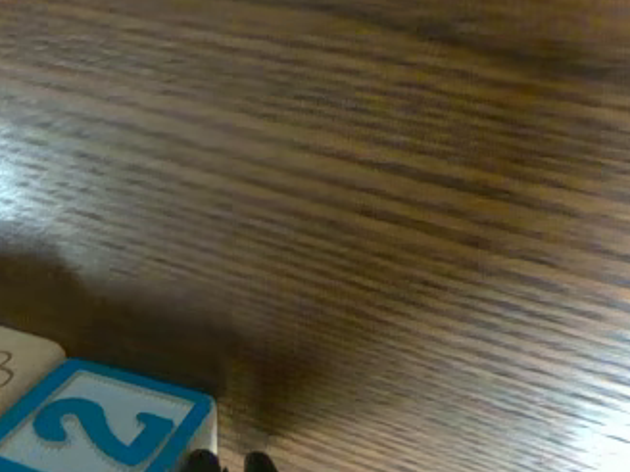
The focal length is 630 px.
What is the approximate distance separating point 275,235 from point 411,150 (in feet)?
0.072

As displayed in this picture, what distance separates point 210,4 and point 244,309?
43 mm

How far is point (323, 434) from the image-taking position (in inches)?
3.79

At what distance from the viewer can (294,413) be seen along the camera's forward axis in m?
0.096

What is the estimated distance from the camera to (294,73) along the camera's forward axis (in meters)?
0.079

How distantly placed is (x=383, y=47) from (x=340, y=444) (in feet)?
0.190

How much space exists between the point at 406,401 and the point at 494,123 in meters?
0.040

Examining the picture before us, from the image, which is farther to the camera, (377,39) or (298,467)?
(298,467)

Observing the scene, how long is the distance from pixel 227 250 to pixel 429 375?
0.033 meters

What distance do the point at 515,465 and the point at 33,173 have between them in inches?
3.29

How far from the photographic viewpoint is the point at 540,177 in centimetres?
7.5

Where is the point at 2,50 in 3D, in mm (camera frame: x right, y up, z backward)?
(-47, 28, -89)

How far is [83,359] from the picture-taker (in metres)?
0.103

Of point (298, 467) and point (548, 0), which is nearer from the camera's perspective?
point (548, 0)

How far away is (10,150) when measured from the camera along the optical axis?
0.095m

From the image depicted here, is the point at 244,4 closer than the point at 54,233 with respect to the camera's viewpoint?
Yes

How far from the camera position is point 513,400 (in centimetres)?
8.6

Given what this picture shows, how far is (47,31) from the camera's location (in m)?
0.086

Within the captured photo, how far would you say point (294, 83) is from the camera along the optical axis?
7.9 cm

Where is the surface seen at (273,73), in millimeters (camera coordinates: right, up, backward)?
(-5, 20, -79)

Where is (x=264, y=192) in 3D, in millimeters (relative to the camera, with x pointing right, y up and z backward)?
(-7, 6, -85)
